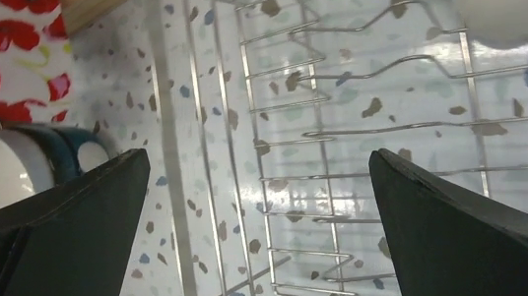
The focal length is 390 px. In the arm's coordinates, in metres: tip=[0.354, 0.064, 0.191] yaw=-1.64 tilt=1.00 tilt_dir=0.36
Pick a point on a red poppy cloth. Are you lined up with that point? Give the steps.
Red poppy cloth: pixel (4, 51)
Going straight down, the gripper lands at: (386, 133)
Gap right in the picture ≈ -0.279 m
Gap up in the picture ≈ 0.069 m
Picture right, in the arm's axes = (cos(yaw), sin(yaw)) = (cos(-1.64), sin(-1.64)) = (-0.069, -0.998)
Picture up, in the arm's axes = (-sin(yaw), cos(yaw)) = (0.998, -0.069)
Move = gap right × picture right + gap up × picture up = -0.279 × (-0.069, -0.998) + 0.069 × (0.998, -0.069) = (0.088, 0.274) m
Target = tip + move = (0.354, 0.064) + (0.088, 0.274) = (0.442, 0.338) m
Length of the move = √(0.088² + 0.274²) = 0.288 m
Lined up (within 0.02 m)? 0.288 ≥ 0.02, so no
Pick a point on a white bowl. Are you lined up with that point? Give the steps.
White bowl: pixel (7, 169)
Going straight down, the gripper lands at: (386, 133)
Gap right in the picture ≈ -0.324 m
Gap up in the picture ≈ -0.040 m
Picture right, in the arm's axes = (cos(yaw), sin(yaw)) = (cos(-1.64), sin(-1.64)) = (-0.069, -0.998)
Picture up, in the arm's axes = (-sin(yaw), cos(yaw)) = (0.998, -0.069)
Move = gap right × picture right + gap up × picture up = -0.324 × (-0.069, -0.998) + (-0.040) × (0.998, -0.069) = (-0.018, 0.326) m
Target = tip + move = (0.354, 0.064) + (-0.018, 0.326) = (0.336, 0.390) m
Length of the move = √((-0.018)² + 0.326²) = 0.326 m
Lined up (within 0.02 m)? 0.326 ≥ 0.02, so no
